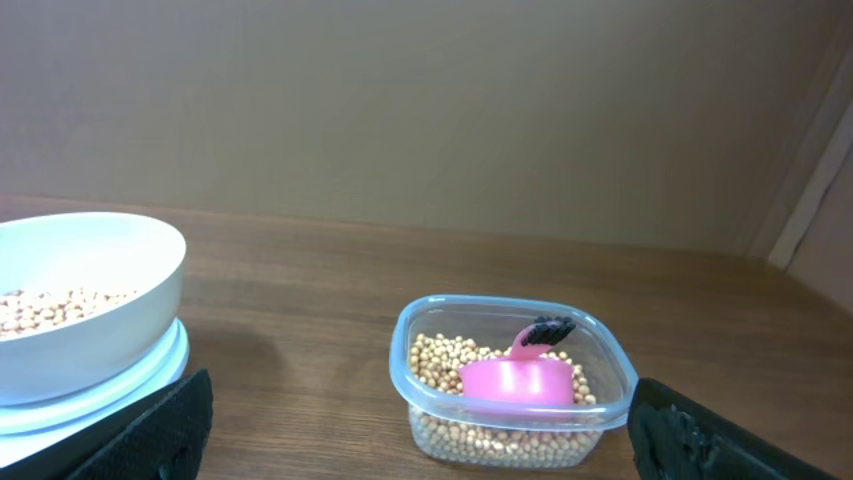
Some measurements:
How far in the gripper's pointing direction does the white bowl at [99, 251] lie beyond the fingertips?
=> 23.9cm
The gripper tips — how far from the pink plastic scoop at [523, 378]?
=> 18.1cm
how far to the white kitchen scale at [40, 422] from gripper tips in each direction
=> left: 22.5cm; down: 13.1cm; forward: 11.1cm
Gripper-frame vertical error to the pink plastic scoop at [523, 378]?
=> down: 11.2cm
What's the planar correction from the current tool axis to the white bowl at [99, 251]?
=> left: 26.4cm; down: 8.3cm
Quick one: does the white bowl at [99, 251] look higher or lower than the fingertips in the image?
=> higher
